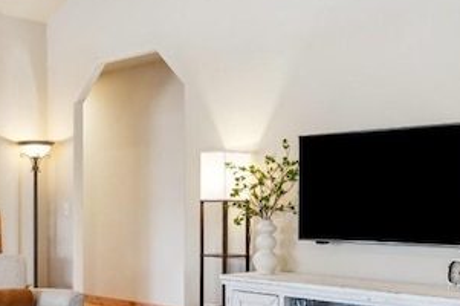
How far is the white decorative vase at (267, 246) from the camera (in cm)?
512.1
